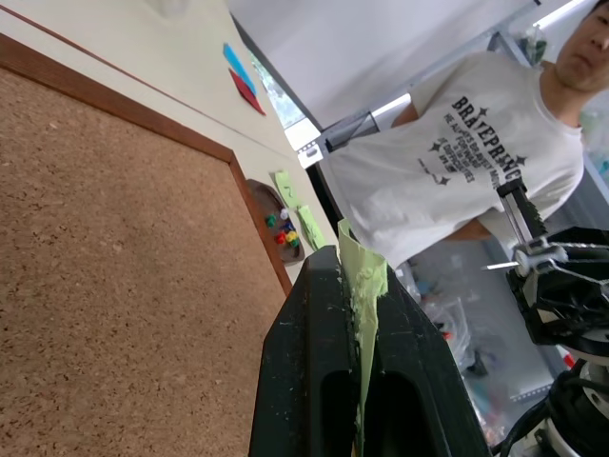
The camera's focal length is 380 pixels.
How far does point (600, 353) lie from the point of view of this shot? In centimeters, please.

15.3

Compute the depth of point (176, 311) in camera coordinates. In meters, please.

0.179

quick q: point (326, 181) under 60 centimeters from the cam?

No.

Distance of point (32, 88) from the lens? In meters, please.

0.162

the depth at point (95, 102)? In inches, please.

7.6

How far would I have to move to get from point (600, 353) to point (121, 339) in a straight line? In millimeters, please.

193

